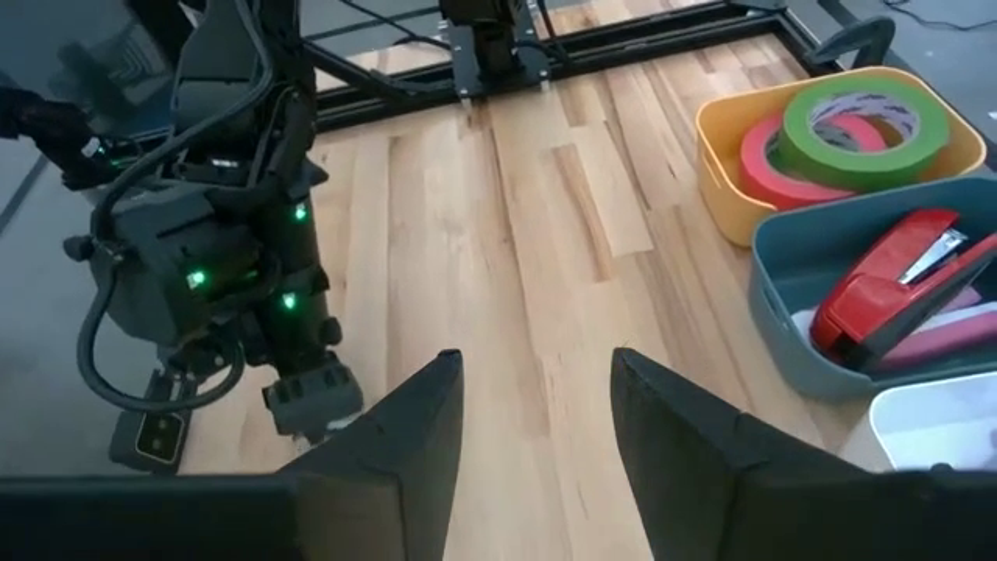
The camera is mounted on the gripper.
[request] Quick one: left or right to back the gripper off from the red stapler?
[reply] left
[request] Is the gripper positioned right of where the blue bin located at x=815, y=240 is?
[reply] no
